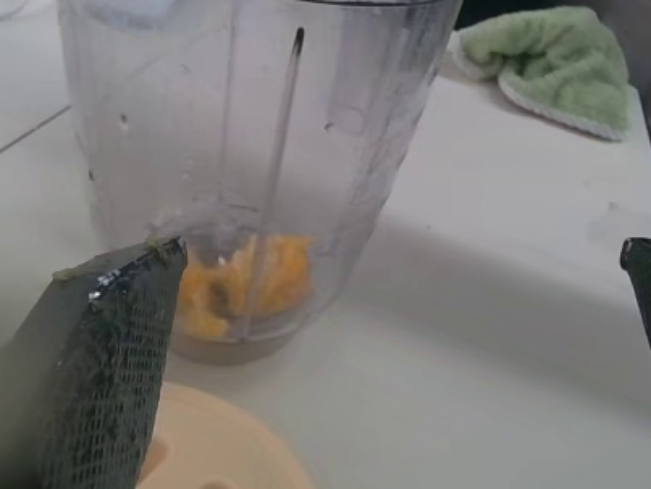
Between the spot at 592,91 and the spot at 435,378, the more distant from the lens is the spot at 592,91.
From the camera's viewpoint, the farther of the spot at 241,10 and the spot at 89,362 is the spot at 241,10.
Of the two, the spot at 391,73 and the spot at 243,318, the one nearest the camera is the spot at 391,73.
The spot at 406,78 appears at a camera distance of 18.1 cm.
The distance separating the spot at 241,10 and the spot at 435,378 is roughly 17.6 cm.
